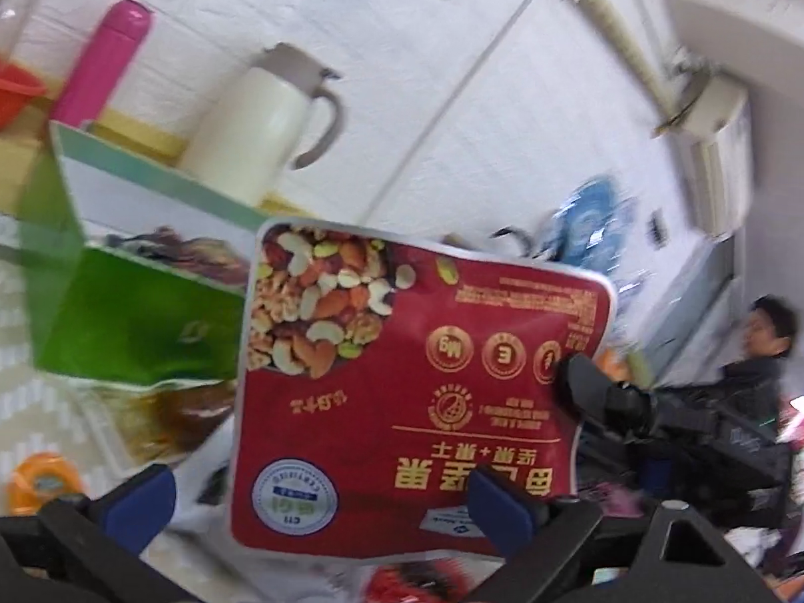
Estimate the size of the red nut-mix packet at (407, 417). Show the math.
Actual size ≈ 10.2 cm
Edges: (381, 557), (441, 244)
Apparent size = √((441 - 381)² + (557 - 244)²) = 319 px
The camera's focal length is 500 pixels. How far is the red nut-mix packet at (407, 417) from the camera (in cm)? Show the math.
Distance = focal length · actual size / apparent size = 500 · 10.2 / 319 = 16.0 cm
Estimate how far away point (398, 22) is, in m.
0.677
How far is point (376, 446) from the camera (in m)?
0.151
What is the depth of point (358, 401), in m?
0.150
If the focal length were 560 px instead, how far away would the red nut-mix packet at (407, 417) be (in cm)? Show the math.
Distance = focal length · actual size / apparent size = 560 · 10.2 / 319 = 17.9 cm
